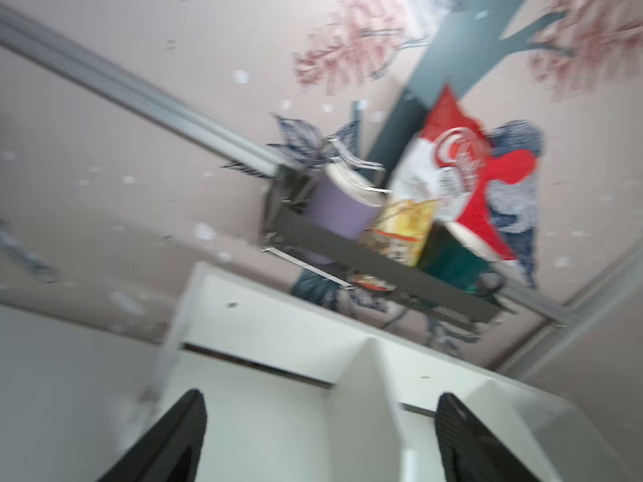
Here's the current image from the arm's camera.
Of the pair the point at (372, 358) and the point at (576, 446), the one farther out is the point at (576, 446).
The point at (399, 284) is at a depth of 0.395 meters.
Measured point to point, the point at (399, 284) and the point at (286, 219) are 0.179 meters apart.
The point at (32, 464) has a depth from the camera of 0.369 meters.
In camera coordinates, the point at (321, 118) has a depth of 0.433 meters.
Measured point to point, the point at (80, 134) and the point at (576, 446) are 0.818 meters apart.
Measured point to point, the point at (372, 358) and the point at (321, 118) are 0.319 meters apart.
